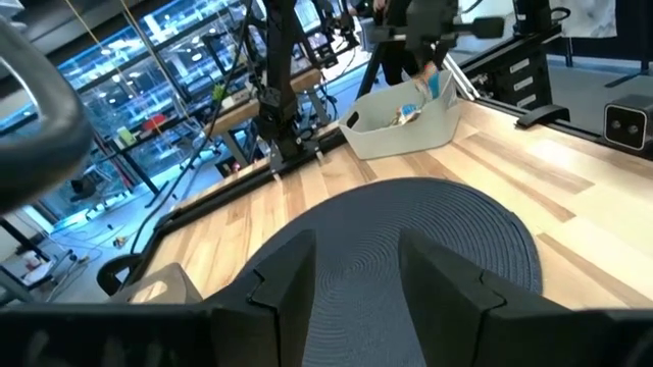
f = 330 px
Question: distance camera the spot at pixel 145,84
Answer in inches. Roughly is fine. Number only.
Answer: 157

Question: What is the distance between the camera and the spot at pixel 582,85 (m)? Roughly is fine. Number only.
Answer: 2.09

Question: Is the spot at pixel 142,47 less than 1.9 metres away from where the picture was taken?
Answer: No.

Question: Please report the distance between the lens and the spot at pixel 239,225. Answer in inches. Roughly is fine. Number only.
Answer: 25

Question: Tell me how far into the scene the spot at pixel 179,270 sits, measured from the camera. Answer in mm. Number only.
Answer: 422

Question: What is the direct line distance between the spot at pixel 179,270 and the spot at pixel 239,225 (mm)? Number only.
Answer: 220

